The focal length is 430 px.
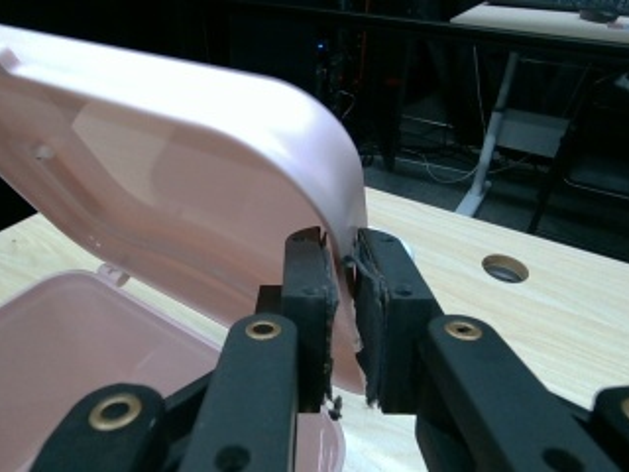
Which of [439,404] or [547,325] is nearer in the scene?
[439,404]

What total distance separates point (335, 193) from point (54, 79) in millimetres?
74

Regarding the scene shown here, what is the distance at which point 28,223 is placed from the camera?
0.535 metres

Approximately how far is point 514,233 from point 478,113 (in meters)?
1.621

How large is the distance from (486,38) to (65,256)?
1025 millimetres

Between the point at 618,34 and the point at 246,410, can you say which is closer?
the point at 246,410

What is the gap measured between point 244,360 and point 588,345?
1.440 ft

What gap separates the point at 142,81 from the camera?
0.095 m

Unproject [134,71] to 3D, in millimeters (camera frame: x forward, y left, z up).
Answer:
(97, 42, 38)

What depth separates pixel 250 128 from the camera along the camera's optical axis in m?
0.084

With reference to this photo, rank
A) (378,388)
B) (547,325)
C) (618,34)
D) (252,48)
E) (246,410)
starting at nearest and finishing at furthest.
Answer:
(246,410)
(378,388)
(547,325)
(618,34)
(252,48)

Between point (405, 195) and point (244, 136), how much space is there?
1.814m

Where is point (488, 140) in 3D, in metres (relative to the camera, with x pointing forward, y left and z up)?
(1.638, -0.659, 0.362)

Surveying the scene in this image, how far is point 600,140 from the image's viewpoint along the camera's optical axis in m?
1.171

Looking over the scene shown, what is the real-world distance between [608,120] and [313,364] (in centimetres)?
134.5

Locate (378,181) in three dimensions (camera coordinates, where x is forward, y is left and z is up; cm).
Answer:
(193.4, -28.5, 24.3)

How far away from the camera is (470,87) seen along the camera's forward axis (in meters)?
1.961

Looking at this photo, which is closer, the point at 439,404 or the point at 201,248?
the point at 439,404

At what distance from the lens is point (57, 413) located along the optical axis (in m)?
0.303

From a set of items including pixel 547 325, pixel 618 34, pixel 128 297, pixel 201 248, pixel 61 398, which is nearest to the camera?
pixel 201 248

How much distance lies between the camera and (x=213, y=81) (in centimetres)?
9.4

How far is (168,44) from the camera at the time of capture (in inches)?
56.06

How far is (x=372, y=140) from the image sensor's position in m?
2.184
